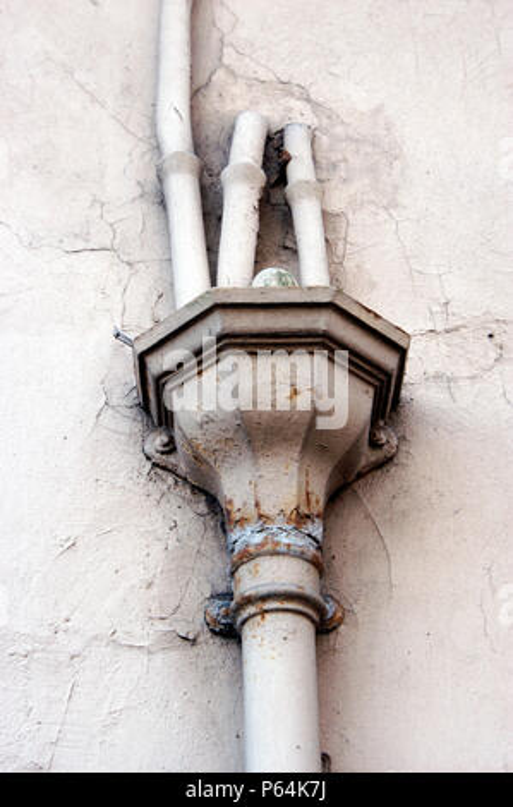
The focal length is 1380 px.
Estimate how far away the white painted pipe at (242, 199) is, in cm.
233.4
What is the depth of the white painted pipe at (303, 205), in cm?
237.5
